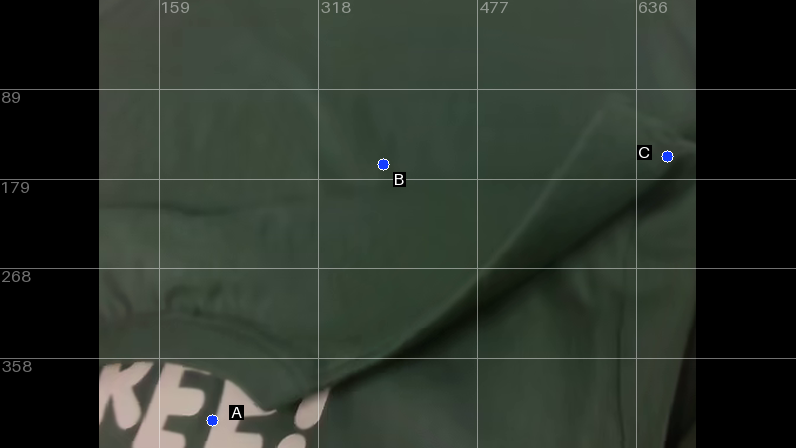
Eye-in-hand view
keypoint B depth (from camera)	35 cm
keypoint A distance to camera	32 cm
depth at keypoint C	25 cm
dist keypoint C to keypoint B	14 cm
